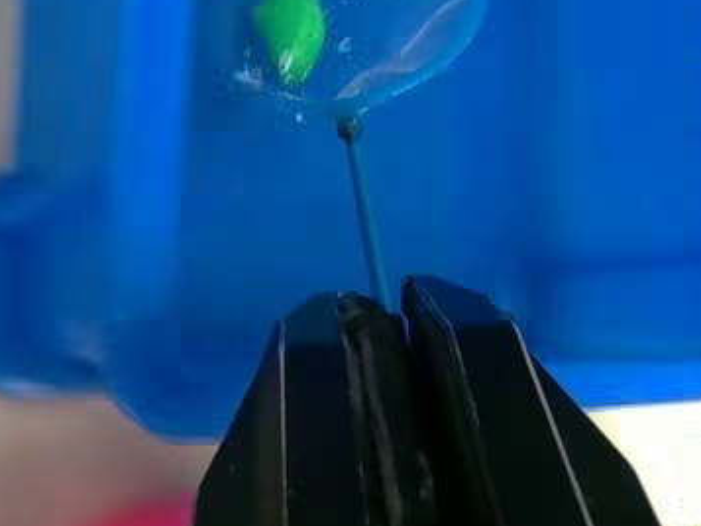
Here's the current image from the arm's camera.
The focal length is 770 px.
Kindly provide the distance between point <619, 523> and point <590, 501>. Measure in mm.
3 mm.
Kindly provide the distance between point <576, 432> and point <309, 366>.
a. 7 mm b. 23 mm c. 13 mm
b
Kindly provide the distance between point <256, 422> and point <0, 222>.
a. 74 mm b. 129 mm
b
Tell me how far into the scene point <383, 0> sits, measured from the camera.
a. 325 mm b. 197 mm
b
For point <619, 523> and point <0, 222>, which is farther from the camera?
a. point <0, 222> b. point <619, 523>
a
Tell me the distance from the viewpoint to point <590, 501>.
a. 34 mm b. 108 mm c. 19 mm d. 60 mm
d
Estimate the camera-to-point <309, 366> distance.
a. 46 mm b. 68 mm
b
